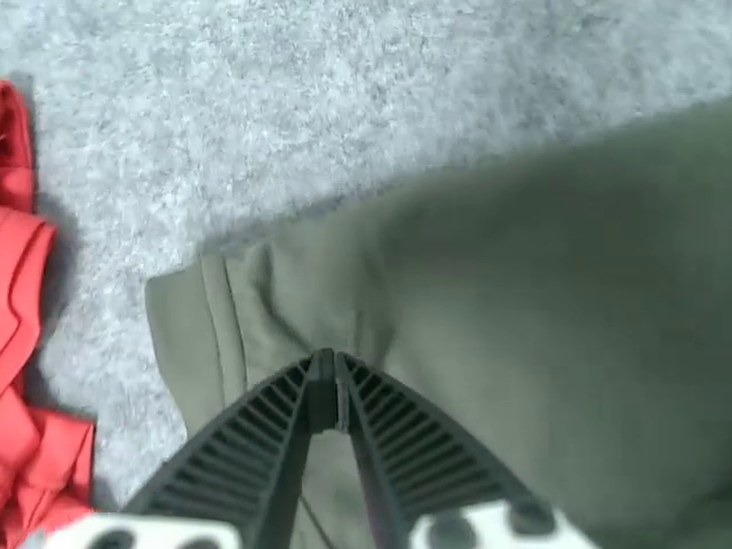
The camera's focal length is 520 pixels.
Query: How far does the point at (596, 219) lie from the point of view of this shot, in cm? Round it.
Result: 16 cm.
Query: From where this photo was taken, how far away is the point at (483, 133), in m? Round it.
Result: 0.17 m.
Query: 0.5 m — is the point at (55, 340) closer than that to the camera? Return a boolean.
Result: True
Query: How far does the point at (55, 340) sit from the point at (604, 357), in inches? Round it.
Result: 8 in.
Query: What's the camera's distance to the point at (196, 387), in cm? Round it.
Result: 19 cm.
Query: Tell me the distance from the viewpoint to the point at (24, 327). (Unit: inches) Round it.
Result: 7 in.
